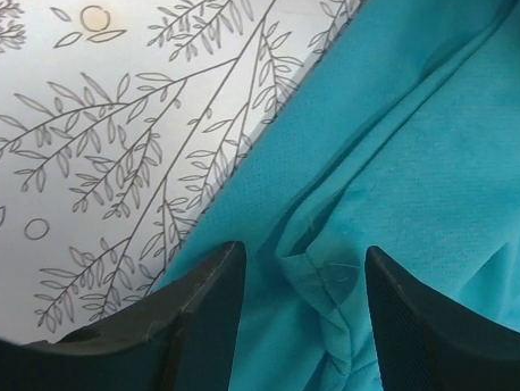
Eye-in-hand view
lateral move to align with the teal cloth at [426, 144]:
right: 5 centimeters
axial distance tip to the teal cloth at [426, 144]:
4 centimeters
